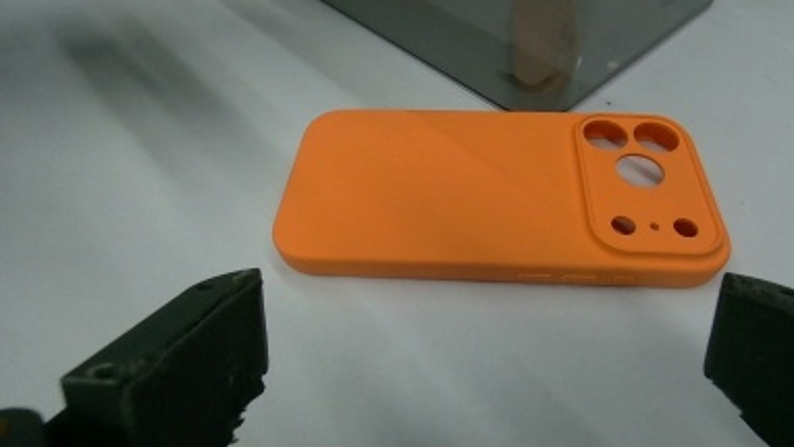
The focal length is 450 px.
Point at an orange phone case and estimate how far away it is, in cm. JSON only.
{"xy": [435, 194], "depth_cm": 15.9}
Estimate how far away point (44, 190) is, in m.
0.181
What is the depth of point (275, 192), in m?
0.177
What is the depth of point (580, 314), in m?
0.143
